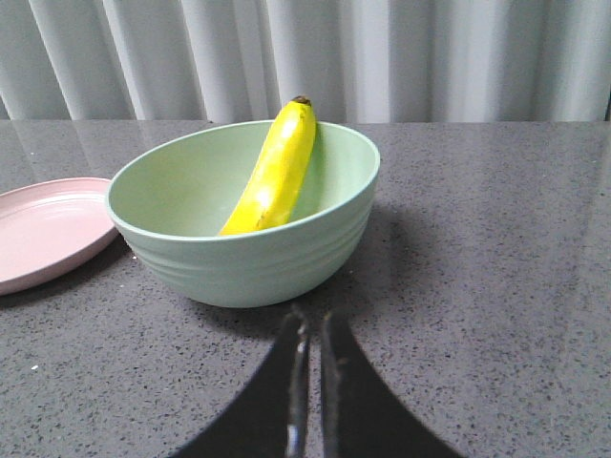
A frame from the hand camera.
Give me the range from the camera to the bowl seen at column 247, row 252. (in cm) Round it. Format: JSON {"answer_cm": 27}
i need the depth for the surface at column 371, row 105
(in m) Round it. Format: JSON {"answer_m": 0.68}
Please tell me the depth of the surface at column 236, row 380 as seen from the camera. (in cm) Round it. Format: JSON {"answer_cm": 29}
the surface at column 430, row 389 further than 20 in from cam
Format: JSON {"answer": false}
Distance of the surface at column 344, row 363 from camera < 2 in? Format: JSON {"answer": false}
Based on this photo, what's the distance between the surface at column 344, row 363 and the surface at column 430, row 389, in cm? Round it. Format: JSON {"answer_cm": 21}
